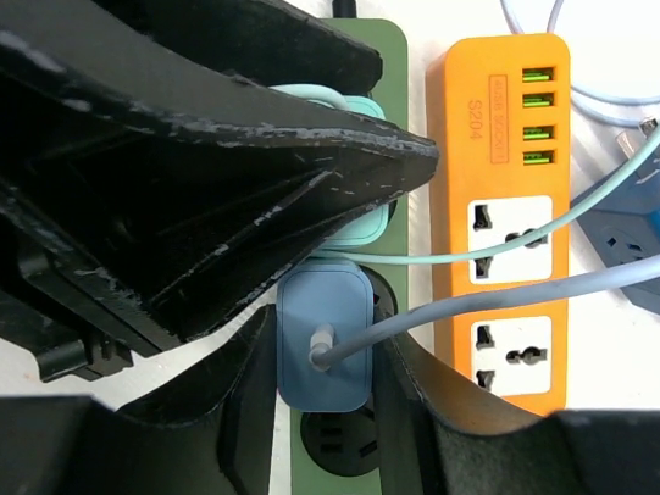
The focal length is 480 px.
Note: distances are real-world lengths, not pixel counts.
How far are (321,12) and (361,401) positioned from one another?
160mm

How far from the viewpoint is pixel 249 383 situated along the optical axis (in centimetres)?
8.9

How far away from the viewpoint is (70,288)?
75 millimetres

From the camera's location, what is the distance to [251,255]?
0.115m

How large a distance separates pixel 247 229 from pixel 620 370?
0.712 feet

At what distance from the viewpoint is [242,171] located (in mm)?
90

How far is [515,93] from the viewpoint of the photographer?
0.598ft

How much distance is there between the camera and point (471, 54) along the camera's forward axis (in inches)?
7.09

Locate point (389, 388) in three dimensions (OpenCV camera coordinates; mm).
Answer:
(12, 28, 94)

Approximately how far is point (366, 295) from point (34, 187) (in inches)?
3.45

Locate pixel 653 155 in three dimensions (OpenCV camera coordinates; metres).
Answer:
(0.130, -0.037, 0.193)

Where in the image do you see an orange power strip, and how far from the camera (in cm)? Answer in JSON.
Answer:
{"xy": [509, 222], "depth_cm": 18.9}

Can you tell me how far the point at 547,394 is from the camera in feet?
0.652

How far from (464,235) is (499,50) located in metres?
0.070

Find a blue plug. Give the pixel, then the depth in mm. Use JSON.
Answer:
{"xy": [322, 340], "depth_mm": 126}

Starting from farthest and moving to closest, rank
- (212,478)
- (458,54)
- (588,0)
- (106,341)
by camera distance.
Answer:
(588,0)
(458,54)
(106,341)
(212,478)

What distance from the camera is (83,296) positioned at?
0.256ft

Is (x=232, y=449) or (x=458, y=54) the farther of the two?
(x=458, y=54)

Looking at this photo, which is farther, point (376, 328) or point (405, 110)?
point (405, 110)
